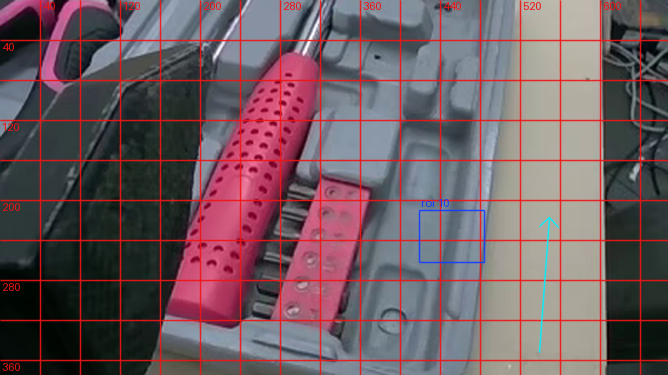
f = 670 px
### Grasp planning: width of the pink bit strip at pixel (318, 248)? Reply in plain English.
Roughly 1.7 centimeters.

